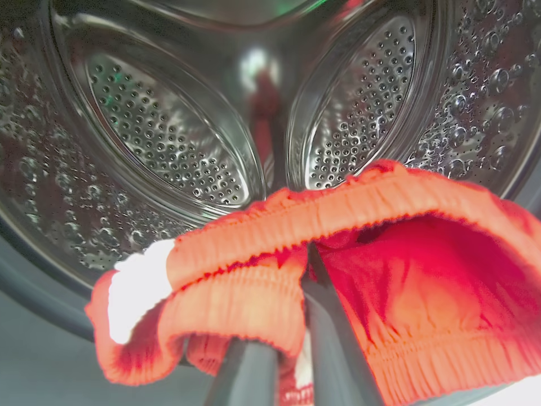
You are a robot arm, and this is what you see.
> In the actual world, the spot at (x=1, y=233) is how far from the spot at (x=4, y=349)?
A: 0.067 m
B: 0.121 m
A: 0.067 m
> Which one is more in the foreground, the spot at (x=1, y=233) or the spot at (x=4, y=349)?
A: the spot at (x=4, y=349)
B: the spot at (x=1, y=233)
A: the spot at (x=4, y=349)
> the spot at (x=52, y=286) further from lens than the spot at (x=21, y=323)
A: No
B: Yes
B: Yes
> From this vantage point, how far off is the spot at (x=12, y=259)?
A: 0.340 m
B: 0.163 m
B: 0.163 m
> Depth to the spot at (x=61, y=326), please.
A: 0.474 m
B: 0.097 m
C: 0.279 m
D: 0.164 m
D: 0.164 m
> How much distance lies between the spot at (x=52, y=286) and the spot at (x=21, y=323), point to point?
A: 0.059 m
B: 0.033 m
B: 0.033 m
